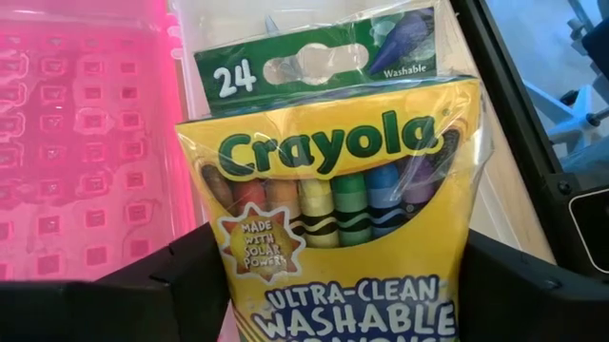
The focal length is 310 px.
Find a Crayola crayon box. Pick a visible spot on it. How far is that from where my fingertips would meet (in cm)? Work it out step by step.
Where the fingertips would meet: at (335, 228), depth ≈ 11.0 cm
Crayola crayon box: at (335, 174), depth ≈ 7.1 cm
Forward = object depth - fingertip depth = 7.1 - 11.0 = -3.9 cm
Right of the fingertips ≈ -0.4 cm
Down from the fingertips ≈ -1.9 cm
Distance = √(forward² + right² + down²) = √((-3.9)² + (-0.4)² + (-1.9)²) = 4.4 cm
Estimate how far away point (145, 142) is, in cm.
16.3
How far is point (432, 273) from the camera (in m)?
0.075
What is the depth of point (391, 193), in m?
0.071
